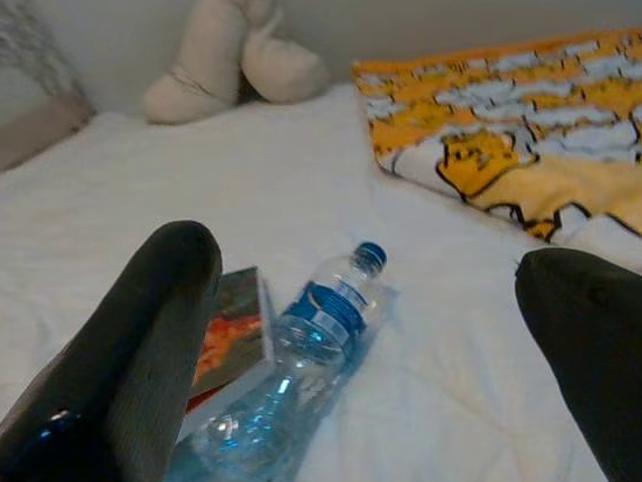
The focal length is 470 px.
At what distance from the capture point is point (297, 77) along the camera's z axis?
1091mm

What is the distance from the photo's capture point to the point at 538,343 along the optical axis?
0.098 m

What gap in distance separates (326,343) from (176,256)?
261 millimetres

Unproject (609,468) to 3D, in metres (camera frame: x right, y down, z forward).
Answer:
(0.047, 0.037, 0.078)

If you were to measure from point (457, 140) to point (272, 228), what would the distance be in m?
0.312

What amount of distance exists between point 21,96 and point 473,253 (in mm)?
1124

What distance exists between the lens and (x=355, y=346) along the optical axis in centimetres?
35.7

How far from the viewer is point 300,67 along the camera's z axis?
1.091m

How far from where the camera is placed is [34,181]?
90.4cm

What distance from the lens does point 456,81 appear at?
39.72 inches

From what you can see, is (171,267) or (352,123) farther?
(352,123)

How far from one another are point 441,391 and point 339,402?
7.0 centimetres

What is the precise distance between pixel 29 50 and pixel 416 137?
1.036 m

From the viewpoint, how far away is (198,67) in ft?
3.702

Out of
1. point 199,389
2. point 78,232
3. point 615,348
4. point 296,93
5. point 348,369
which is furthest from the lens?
point 296,93

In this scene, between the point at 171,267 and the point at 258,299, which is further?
the point at 258,299

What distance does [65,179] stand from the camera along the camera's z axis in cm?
88.3

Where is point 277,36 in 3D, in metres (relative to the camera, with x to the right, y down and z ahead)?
(-0.104, -0.488, 1.122)

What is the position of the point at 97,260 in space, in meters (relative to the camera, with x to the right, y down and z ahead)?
(-0.271, 0.024, 0.582)

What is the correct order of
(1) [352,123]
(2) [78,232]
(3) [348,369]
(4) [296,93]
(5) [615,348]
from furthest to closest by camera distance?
(4) [296,93], (1) [352,123], (2) [78,232], (3) [348,369], (5) [615,348]

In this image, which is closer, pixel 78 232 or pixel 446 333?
pixel 446 333

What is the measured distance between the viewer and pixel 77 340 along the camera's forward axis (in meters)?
0.067

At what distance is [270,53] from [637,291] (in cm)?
113.4
